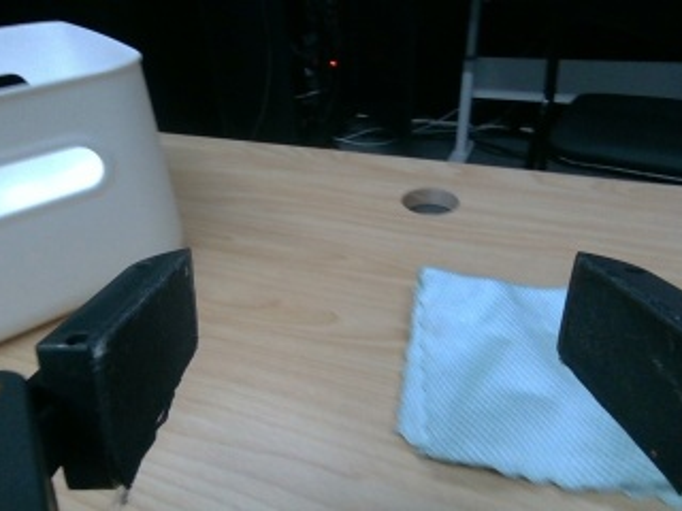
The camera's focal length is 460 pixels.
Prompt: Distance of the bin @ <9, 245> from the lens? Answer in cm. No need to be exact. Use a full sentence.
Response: The image puts the bin @ <9, 245> at a depth of 25 cm.

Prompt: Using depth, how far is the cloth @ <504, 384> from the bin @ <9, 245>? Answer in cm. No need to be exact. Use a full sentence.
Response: Measured point to point, the cloth @ <504, 384> and the bin @ <9, 245> are 28 cm apart.

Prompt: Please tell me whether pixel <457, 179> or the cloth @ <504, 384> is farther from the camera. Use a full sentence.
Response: Comparing the cloth @ <504, 384> and pixel <457, 179>, the more distant object is pixel <457, 179>.

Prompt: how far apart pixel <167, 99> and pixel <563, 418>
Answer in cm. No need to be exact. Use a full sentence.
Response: Measured in 3D, the distance from pixel <167, 99> to pixel <563, 418> is 170 cm.

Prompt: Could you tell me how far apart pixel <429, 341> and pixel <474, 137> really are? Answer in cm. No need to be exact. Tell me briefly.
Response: The distance from pixel <429, 341> to pixel <474, 137> is 197 cm.

